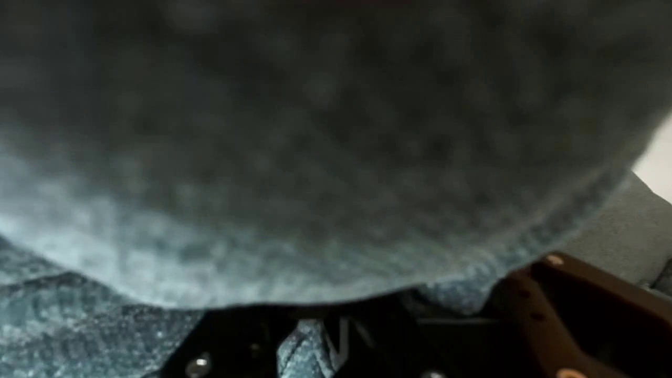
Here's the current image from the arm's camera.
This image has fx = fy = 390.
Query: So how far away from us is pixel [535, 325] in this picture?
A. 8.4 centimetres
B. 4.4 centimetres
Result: A
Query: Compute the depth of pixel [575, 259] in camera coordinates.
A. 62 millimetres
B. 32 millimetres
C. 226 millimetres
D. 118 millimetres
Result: D
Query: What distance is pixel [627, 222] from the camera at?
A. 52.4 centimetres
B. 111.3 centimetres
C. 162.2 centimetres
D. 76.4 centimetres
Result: D
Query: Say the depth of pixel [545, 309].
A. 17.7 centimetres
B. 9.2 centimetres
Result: B
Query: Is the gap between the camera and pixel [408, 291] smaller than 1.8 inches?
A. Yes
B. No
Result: B
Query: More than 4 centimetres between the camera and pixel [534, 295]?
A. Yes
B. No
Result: A
